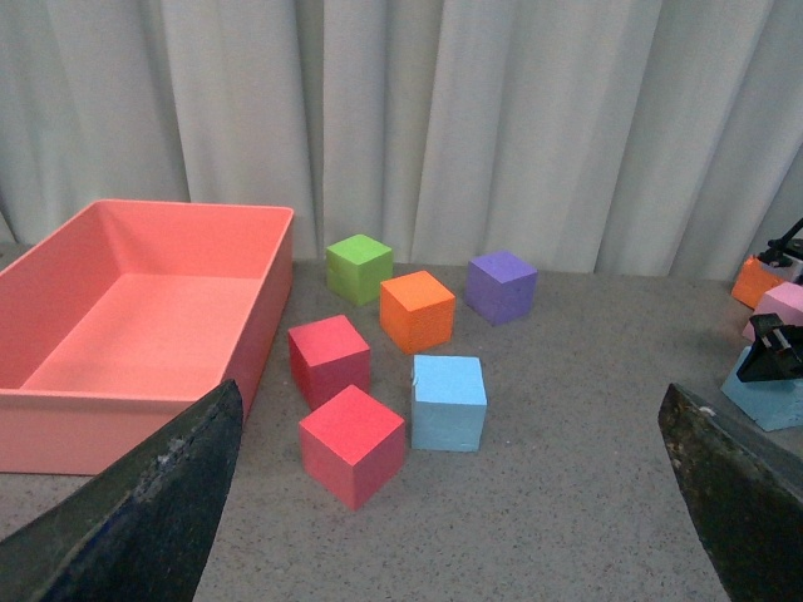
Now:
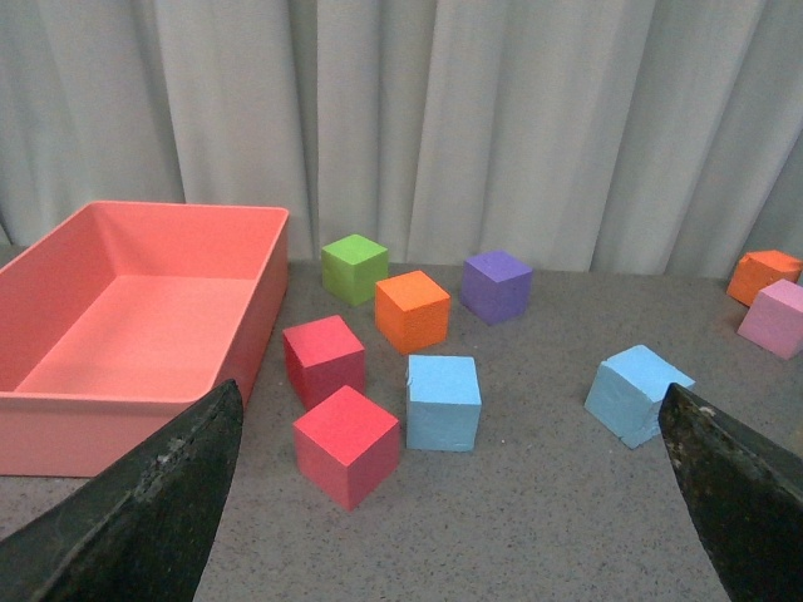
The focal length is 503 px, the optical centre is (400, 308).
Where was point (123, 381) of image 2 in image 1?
[128, 380]
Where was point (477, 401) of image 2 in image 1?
[482, 402]
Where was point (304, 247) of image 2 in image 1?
[308, 247]
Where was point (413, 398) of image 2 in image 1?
[418, 398]
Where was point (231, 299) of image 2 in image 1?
[236, 298]
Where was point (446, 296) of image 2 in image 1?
[450, 296]
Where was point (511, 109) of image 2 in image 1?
[516, 110]
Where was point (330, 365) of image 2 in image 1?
[335, 365]
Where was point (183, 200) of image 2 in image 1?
[188, 198]
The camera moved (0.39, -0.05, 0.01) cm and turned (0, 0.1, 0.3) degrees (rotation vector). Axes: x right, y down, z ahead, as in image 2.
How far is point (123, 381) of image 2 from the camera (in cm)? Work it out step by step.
Match in image 1: (128, 380)
Lens distortion: small
Corrected for the turn = (128, 380) rotated by (0, -0.1, -0.3) degrees = (127, 381)
Disparity in x = 127 − 123 = 4 px, too small to triangulate
Estimated depth ≈ 49.6 cm
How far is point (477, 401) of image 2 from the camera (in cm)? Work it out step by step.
Match in image 1: (482, 402)
Lens distortion: small
Corrected for the turn = (482, 402) rotated by (0, -0.1, -0.3) degrees = (482, 402)
Disparity in x = 482 − 477 = 5 px, too small to triangulate
Estimated depth ≈ 41.2 cm
